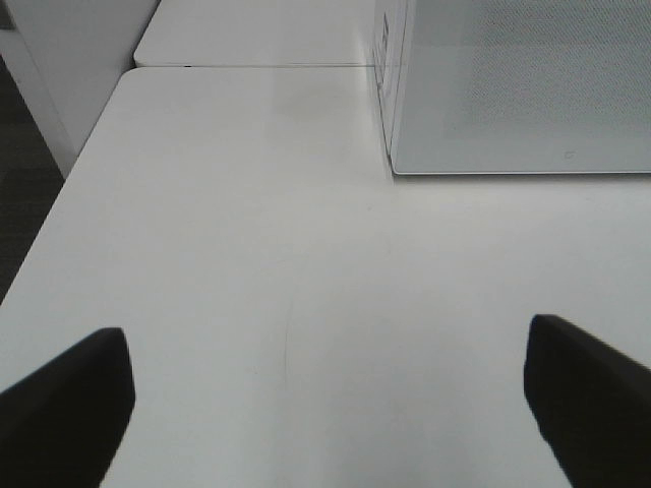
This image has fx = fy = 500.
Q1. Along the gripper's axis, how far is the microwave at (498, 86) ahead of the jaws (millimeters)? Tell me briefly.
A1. Approximately 354mm.

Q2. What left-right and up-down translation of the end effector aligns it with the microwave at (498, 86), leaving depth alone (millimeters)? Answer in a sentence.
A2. Correction is 159mm right and 26mm up.

